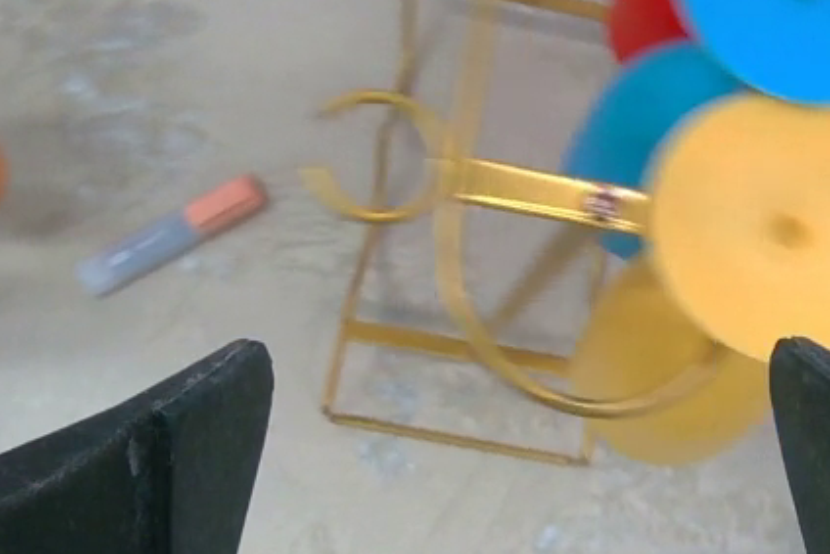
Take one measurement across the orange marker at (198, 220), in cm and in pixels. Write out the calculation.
Actual size ≈ 12.0 cm
Endpoints: (83, 285), (261, 186)
Apparent size = √((261 - 83)² + (285 - 186)²) = 204 px
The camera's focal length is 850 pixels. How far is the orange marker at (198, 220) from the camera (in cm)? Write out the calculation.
Distance = focal length × actual size / apparent size = 850 × 12.0 / 204 = 50.0 cm
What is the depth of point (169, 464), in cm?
10.7
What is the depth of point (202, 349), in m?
0.516
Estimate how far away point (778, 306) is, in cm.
20.6
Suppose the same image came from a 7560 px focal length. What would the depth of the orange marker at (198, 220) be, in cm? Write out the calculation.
Distance = focal length × actual size / apparent size = 7560 × 12.0 / 204 = 444.7 cm
